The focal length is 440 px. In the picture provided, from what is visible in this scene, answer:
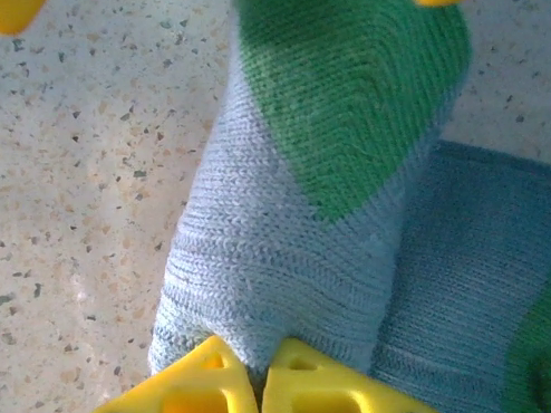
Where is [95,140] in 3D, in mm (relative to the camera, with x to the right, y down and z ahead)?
(-57, -21, 135)

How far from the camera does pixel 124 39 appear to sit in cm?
14.4

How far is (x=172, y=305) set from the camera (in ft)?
0.296

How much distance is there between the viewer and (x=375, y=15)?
0.076 m

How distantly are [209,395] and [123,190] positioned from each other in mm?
78

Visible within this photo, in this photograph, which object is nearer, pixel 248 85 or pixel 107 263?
pixel 248 85

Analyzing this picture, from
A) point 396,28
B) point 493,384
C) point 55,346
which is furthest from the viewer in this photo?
point 55,346

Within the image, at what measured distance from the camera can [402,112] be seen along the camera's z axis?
0.273 ft

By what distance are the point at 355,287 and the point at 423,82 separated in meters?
0.042

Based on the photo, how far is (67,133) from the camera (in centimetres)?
13.6

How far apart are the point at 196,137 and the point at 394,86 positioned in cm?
7.0

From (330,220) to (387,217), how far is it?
0.044ft

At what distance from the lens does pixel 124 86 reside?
0.139m

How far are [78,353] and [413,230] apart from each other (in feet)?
0.315

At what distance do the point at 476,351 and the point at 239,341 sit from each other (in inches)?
2.21

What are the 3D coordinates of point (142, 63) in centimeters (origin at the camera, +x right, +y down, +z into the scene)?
(-4.4, -4.7, 14.1)

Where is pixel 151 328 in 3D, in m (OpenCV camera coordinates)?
(-0.035, 0.034, 0.120)

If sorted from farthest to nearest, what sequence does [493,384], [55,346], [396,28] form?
1. [55,346]
2. [493,384]
3. [396,28]

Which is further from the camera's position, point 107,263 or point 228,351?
point 107,263

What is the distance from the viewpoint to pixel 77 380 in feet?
0.384

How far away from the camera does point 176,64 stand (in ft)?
0.460

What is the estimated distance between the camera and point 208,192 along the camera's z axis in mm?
89
